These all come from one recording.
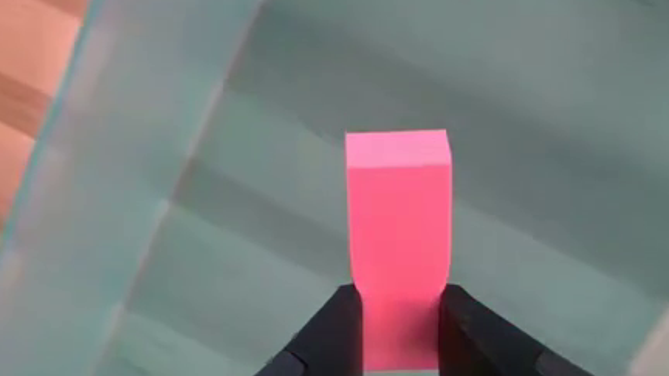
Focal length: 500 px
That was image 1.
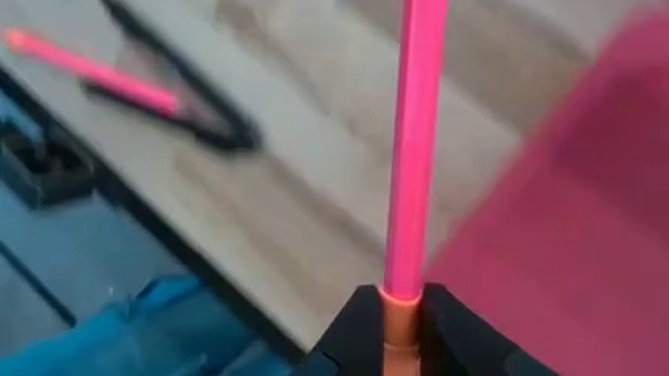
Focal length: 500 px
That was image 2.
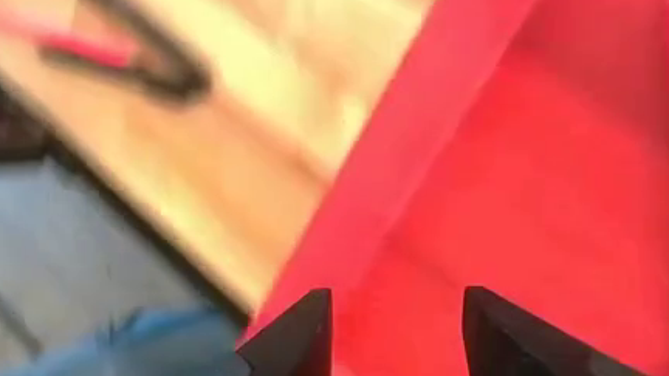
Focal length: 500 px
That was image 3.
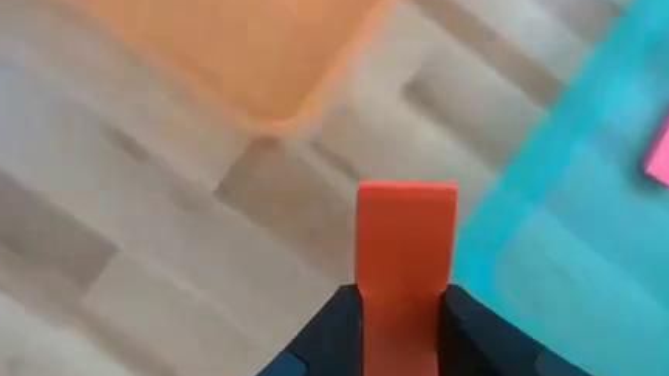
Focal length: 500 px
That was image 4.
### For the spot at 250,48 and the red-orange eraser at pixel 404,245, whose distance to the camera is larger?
spot at 250,48

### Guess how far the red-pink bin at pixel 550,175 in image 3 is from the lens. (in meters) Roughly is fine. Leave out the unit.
0.20

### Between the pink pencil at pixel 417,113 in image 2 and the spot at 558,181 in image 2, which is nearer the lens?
pink pencil at pixel 417,113 in image 2

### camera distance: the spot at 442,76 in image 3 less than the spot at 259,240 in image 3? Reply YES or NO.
YES

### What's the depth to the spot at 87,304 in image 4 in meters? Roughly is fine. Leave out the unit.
0.23

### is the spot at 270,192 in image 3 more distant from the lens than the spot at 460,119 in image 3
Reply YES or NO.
YES

